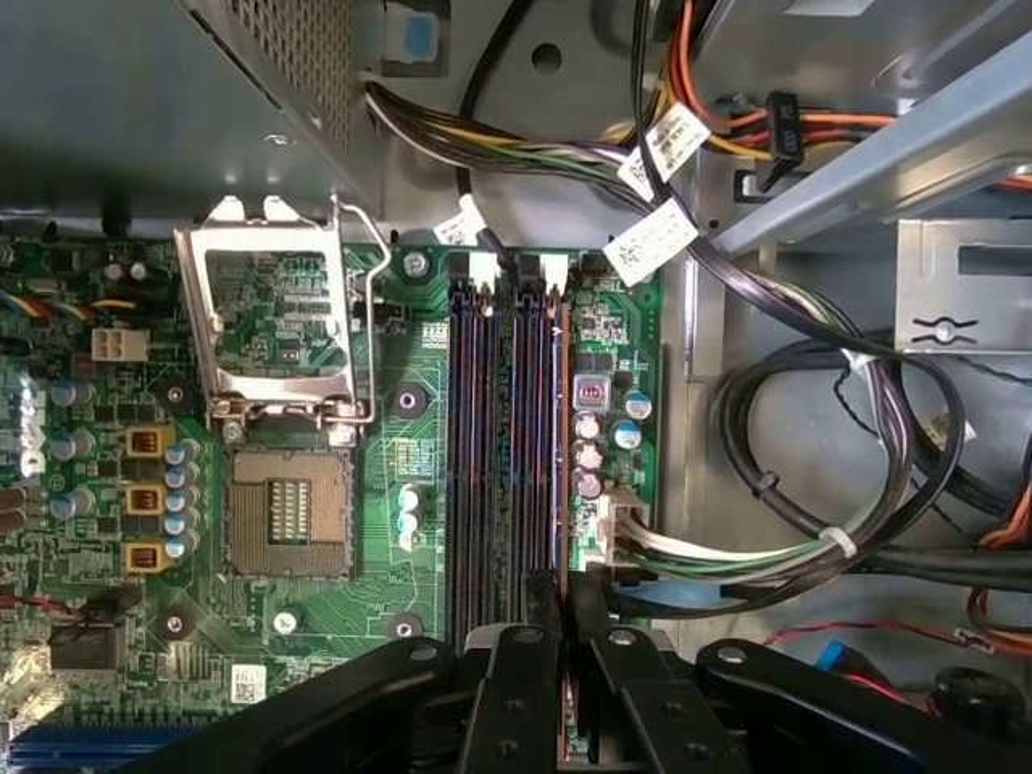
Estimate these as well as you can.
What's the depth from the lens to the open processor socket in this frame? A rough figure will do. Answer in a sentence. The open processor socket is at a depth of 205 mm.
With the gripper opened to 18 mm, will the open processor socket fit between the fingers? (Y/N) N.
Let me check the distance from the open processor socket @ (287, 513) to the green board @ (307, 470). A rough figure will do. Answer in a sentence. distance from the open processor socket to the green board is roughly 16 mm
